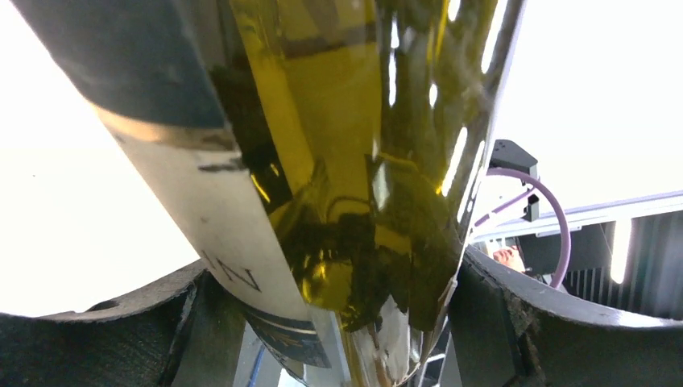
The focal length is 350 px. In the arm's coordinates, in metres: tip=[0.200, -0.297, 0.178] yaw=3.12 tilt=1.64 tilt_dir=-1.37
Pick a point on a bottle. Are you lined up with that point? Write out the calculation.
Bottle: pixel (295, 112)
Spot straight below the gripper: (42, 310)
Gap right in the picture ~ -0.080 m, ignoring height (the point only appears right of the landing spot because of the viewpoint)
Gap up in the picture ~ -0.057 m, ignoring height (the point only appears above the landing spot because of the viewpoint)
Picture right, in the arm's axes = (cos(yaw), sin(yaw)) = (cos(3.12), sin(3.12)) = (-1.000, 0.022)
Picture up, in the arm's axes = (-sin(yaw), cos(yaw)) = (-0.022, -1.000)
Move = gap right * picture right + gap up * picture up = -0.080 * (-1.000, 0.022) + (-0.057) * (-0.022, -1.000) = (0.081, 0.055) m
Target = tip + move = (0.200, -0.297) + (0.081, 0.055) = (0.281, -0.242) m
Length of the move = sqrt(0.081**2 + 0.055**2) = 0.098 m
Lined up (within 0.02 m)? 0.098 >= 0.02, so no
